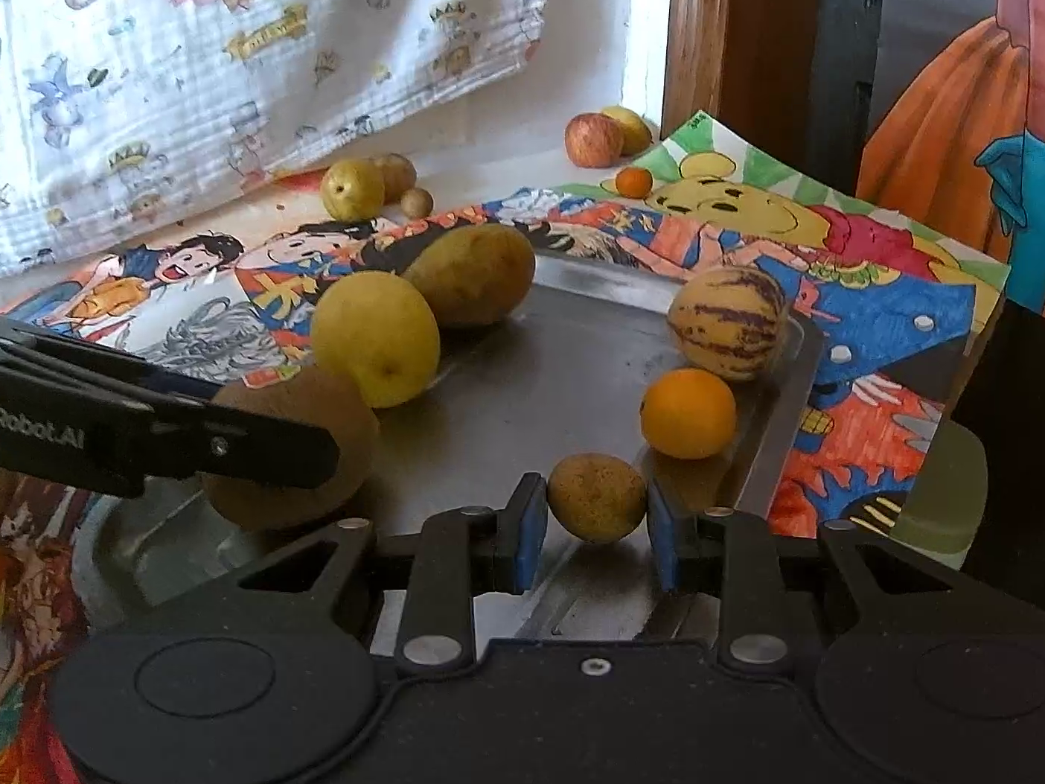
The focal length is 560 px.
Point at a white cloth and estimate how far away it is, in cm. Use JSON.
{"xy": [208, 15], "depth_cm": 28.0}
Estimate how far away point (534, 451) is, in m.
0.21
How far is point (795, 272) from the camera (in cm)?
30.5
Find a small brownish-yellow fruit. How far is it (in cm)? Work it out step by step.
Pixel: (596, 492)
Edge pixels: (597, 454), (597, 543)
Span in pixels = 543 - 454 = 89 px
Real span: about 2.3 cm
Distance = focal length * real span / span in pixels = 560 * 2.3 / 89 = 14.5 cm
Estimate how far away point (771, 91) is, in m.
0.62
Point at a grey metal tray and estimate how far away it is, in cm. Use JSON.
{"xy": [530, 392], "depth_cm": 23.9}
